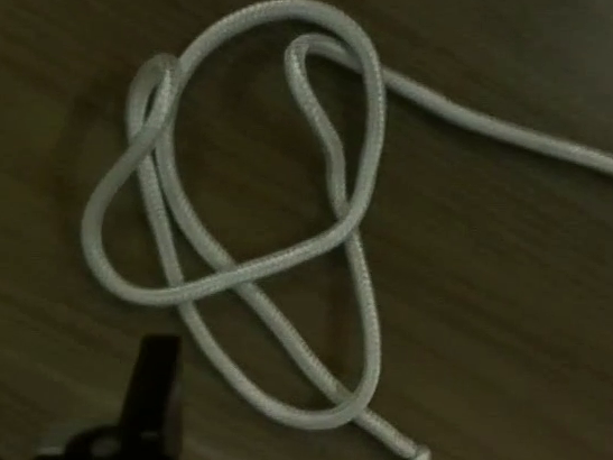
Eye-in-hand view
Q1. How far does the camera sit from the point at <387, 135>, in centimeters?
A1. 28.3 centimeters

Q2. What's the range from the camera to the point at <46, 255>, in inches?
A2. 10.9 inches

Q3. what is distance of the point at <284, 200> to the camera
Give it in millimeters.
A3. 283 millimeters

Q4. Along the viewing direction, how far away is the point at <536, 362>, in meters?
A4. 0.309 meters

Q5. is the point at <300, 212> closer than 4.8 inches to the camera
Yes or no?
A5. no

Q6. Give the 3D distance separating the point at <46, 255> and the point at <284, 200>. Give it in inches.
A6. 3.3 inches

